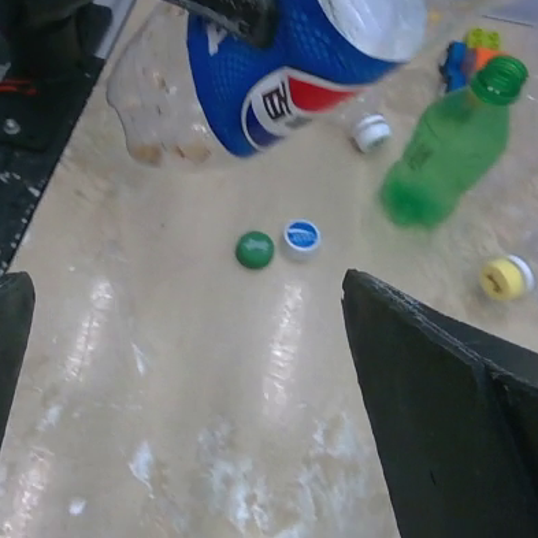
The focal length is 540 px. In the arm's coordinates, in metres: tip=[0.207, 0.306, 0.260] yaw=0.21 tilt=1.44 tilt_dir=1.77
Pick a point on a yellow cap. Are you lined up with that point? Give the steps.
Yellow cap: at (504, 279)
Going straight down, the gripper lands at: (165, 445)
Gap right in the image ≈ 0.242 m
Gap up in the image ≈ 0.105 m
Image right, in the arm's axes = (cos(yaw), sin(yaw)) = (cos(0.21), sin(0.21)) = (0.978, 0.208)
Image up, in the arm's axes = (-sin(yaw), cos(yaw)) = (-0.208, 0.978)
Move = gap right * image right + gap up * image up = 0.242 * (0.978, 0.208) + 0.105 * (-0.208, 0.978) = (0.215, 0.153) m
Goal = tip + move = (0.207, 0.306) + (0.215, 0.153) = (0.422, 0.459) m
Length of the move = sqrt(0.215^2 + 0.153^2) = 0.264 m
Lined up (within 0.02 m)? 0.264 >= 0.02, so no
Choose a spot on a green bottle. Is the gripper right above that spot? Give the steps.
Green bottle: at (459, 140)
Going straight down, the gripper lands at: (165, 445)
Gap right in the image ≈ 0.194 m
Gap up in the image ≈ 0.175 m
Image right, in the arm's axes = (cos(yaw), sin(yaw)) = (cos(0.21), sin(0.21)) = (0.978, 0.208)
Image up, in the arm's axes = (-sin(yaw), cos(yaw)) = (-0.208, 0.978)
Move = gap right * image right + gap up * image up = 0.194 * (0.978, 0.208) + 0.175 * (-0.208, 0.978) = (0.153, 0.212) m
Goal = tip + move = (0.207, 0.306) + (0.153, 0.212) = (0.360, 0.518) m
Length of the move = sqrt(0.153^2 + 0.212^2) = 0.261 m
Lined up (within 0.02 m)? 0.261 >= 0.02, so no
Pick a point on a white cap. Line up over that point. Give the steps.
White cap: at (370, 133)
Going straight down, the gripper lands at: (165, 445)
Gap right in the image ≈ 0.174 m
Gap up in the image ≈ 0.253 m
Image right, in the arm's axes = (cos(yaw), sin(yaw)) = (cos(0.21), sin(0.21)) = (0.978, 0.208)
Image up, in the arm's axes = (-sin(yaw), cos(yaw)) = (-0.208, 0.978)
Move = gap right * image right + gap up * image up = 0.174 * (0.978, 0.208) + 0.253 * (-0.208, 0.978) = (0.118, 0.284) m
Goal = tip + move = (0.207, 0.306) + (0.118, 0.284) = (0.325, 0.590) m
Length of the move = sqrt(0.118^2 + 0.284^2) = 0.308 m
Lined up already (within 0.02 m)? 0.308 >= 0.02, so no
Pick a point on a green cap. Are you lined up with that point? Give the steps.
Green cap: at (498, 82)
Going straight down, the gripper lands at: (165, 445)
Gap right in the image ≈ 0.203 m
Gap up in the image ≈ 0.188 m
Image right, in the arm's axes = (cos(yaw), sin(yaw)) = (cos(0.21), sin(0.21)) = (0.978, 0.208)
Image up, in the arm's axes = (-sin(yaw), cos(yaw)) = (-0.208, 0.978)
Move = gap right * image right + gap up * image up = 0.203 * (0.978, 0.208) + 0.188 * (-0.208, 0.978) = (0.159, 0.226) m
Goal = tip + move = (0.207, 0.306) + (0.159, 0.226) = (0.366, 0.532) m
Length of the move = sqrt(0.159^2 + 0.226^2) = 0.276 m
Lined up (within 0.02 m)? 0.276 >= 0.02, so no
